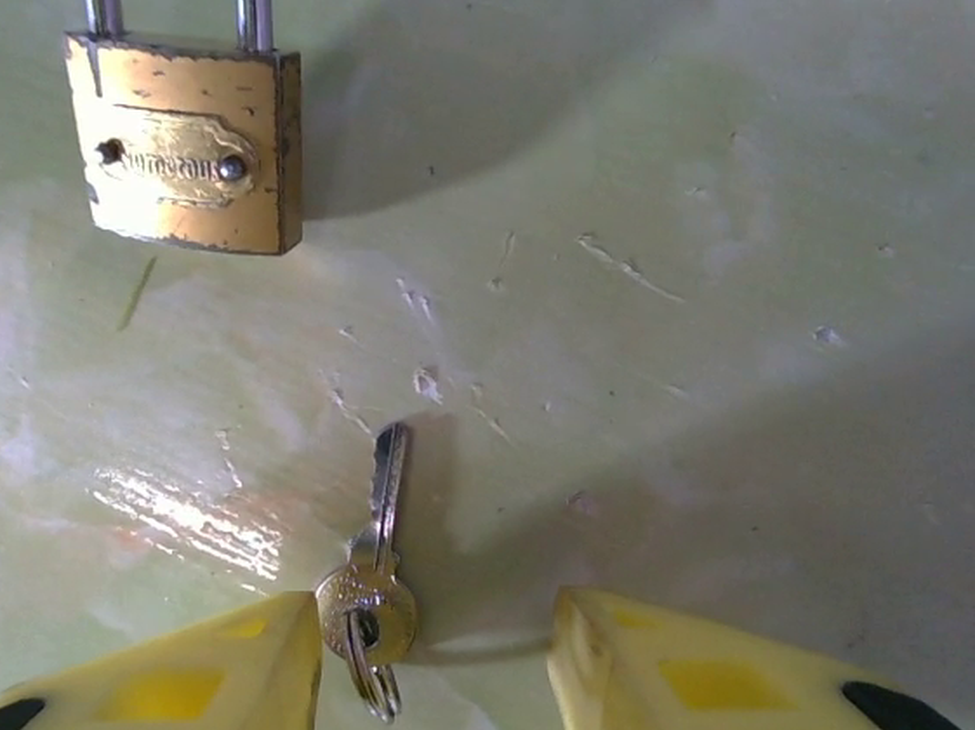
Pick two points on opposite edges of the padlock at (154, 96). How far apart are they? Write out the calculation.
True size ≈ 2.9 cm
Opposite edges: (72, 96), (299, 96)
Size in the image = 299 - 72 = 227 px
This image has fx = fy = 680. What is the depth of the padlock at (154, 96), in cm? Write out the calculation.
Distance = focal length · true size / size in the image = 680 · 2.9 / 227 = 8.7 cm
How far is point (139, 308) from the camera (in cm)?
10.5
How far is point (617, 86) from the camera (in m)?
0.09
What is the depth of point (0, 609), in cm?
10.7
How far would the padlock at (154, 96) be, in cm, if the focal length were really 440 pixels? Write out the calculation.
Distance = focal length · true size / size in the image = 440 · 2.9 / 227 = 5.6 cm
